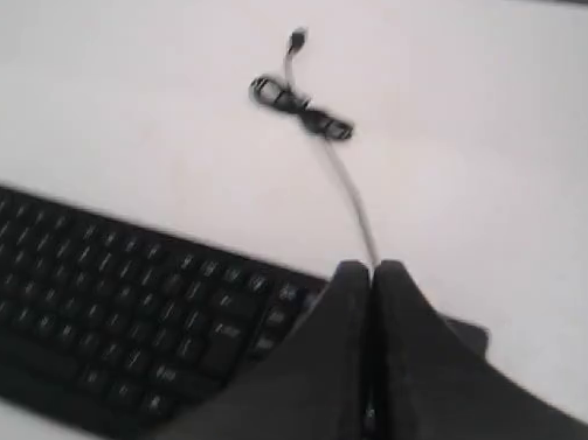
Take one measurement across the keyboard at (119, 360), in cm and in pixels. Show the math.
Physical span ≈ 13.9 cm
Edge pixels: (98, 434), (157, 232)
Apparent span = √((157 − 98)² + (434 − 232)²) = 210 px
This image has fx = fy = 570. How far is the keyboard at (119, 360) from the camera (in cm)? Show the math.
Depth = focal length × physical span / apparent span = 570 × 13.9 / 210 = 37.7 cm
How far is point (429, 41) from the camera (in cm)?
58.3
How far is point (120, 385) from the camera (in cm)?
36.9
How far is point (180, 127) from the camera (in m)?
0.531
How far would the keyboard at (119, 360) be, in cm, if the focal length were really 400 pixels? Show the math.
Depth = focal length × physical span / apparent span = 400 × 13.9 / 210 = 26.5 cm
